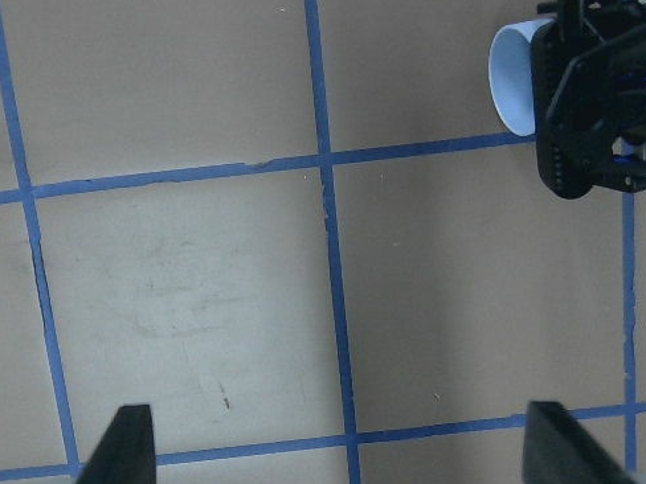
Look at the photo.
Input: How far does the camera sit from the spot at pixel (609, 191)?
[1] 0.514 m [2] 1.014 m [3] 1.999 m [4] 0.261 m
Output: [1] 0.514 m
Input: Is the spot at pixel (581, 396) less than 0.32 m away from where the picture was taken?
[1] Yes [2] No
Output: [2] No
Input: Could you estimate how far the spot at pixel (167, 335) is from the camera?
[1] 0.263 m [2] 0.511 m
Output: [2] 0.511 m
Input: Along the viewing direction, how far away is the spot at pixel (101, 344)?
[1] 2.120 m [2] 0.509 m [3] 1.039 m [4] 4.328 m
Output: [2] 0.509 m
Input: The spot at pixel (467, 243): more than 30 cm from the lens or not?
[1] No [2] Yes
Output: [2] Yes
